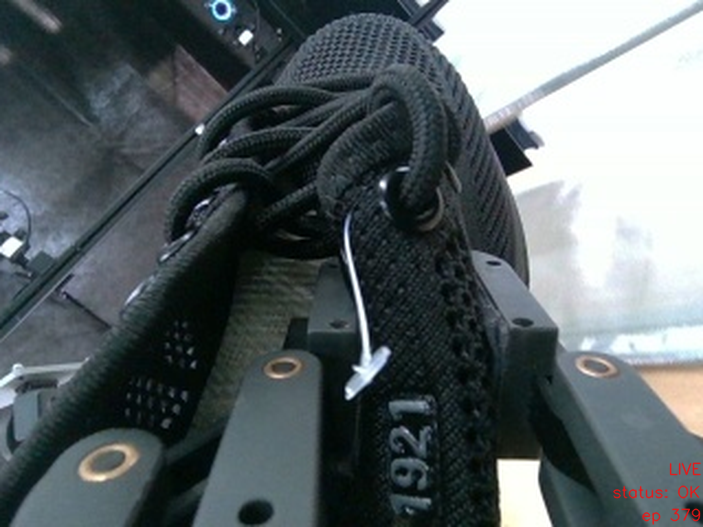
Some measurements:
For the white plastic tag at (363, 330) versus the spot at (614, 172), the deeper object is the spot at (614, 172).
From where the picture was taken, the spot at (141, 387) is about 84 mm away.
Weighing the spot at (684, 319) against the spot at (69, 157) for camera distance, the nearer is the spot at (684, 319).
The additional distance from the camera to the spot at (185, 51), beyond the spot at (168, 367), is 1284 mm.
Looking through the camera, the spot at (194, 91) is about 1369 mm away.
